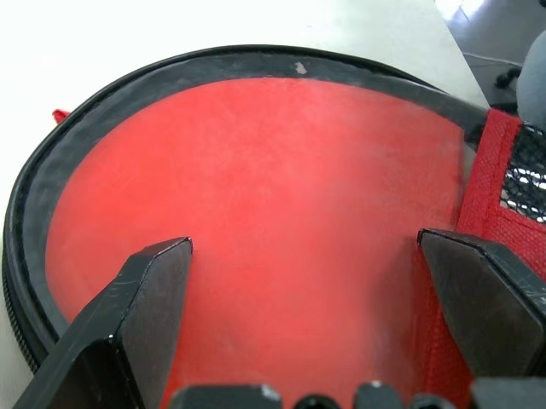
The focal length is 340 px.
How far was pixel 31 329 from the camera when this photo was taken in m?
0.085

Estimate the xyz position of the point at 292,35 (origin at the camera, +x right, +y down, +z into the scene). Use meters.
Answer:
(0.013, -0.111, 0.218)

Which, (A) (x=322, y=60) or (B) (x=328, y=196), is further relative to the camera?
(A) (x=322, y=60)

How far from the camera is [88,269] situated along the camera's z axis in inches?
3.90

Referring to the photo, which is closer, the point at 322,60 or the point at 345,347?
the point at 345,347

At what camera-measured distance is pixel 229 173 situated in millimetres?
127

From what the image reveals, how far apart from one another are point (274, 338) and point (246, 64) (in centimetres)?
12.8

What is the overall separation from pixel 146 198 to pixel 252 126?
5.2 cm

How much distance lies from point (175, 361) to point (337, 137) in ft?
0.327

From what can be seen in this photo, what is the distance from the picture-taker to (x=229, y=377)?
88 mm

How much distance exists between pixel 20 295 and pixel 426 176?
0.444ft

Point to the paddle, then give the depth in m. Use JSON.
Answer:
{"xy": [255, 213], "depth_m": 0.118}

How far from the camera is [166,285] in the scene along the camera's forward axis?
0.080 metres

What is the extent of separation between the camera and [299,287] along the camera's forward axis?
0.336 feet

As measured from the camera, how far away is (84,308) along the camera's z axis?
0.063 metres

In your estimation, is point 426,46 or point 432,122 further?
point 426,46

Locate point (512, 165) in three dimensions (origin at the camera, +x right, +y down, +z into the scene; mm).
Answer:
(84, -14, 116)

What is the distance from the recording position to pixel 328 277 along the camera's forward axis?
0.341ft
